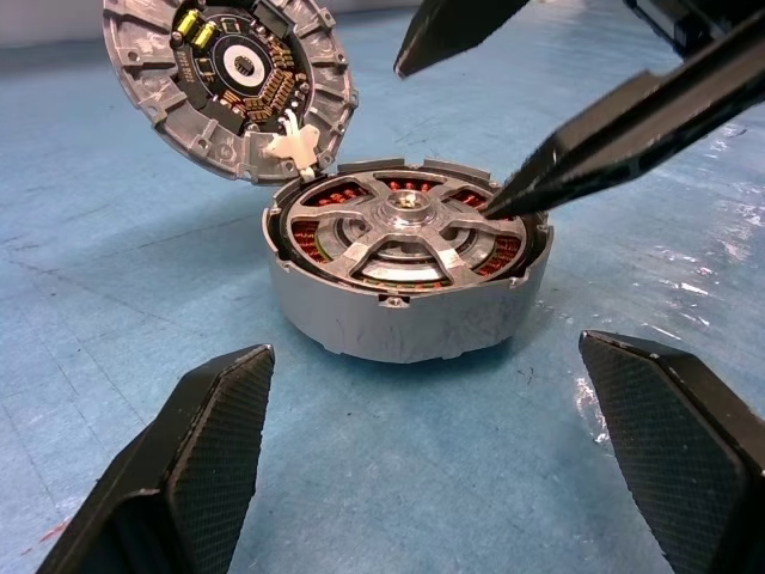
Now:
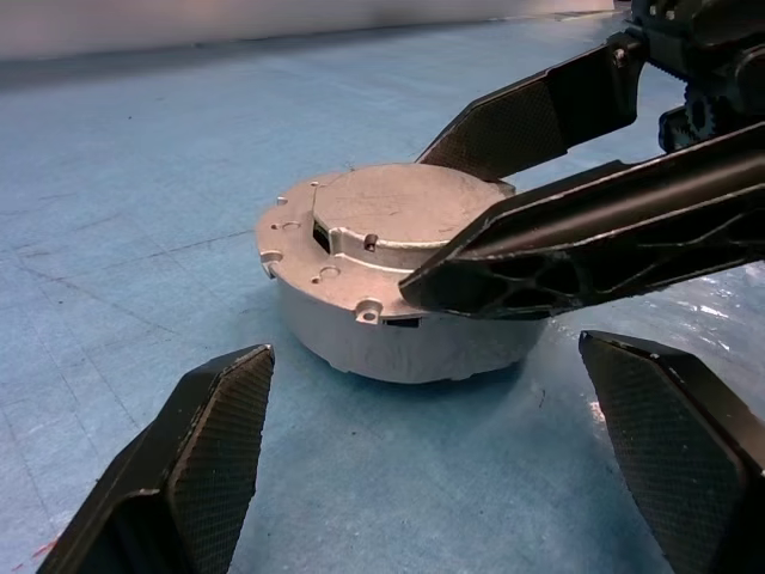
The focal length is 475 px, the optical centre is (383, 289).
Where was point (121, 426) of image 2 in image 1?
[120, 414]
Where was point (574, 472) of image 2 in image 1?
[561, 445]
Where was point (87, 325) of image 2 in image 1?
[81, 317]
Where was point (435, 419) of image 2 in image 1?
[428, 398]
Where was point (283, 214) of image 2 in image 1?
moved
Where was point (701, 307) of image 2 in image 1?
[681, 285]
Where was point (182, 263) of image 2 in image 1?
[173, 253]
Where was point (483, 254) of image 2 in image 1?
moved
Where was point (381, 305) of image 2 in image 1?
moved
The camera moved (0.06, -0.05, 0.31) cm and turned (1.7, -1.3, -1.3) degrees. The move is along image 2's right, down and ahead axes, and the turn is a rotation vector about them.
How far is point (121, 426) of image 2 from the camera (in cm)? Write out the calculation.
In image 1: (120, 414)
Lens distortion: small
With the camera's turn undone = (120, 414) rotated by (-1.7, 1.3, 1.3) degrees = (129, 422)
Disparity in x = 129 - 121 = 8 px, too small to triangulate
Estimated depth ≈ 12.7 cm
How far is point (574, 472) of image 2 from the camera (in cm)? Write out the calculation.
In image 1: (561, 445)
Lens distortion: small
With the camera's turn undone = (561, 445) rotated by (-1.7, 1.3, 1.3) degrees = (572, 466)
Disparity in y = 466 - 472 = -6 px, too small to triangulate
Estimated depth ≈ 11.9 cm
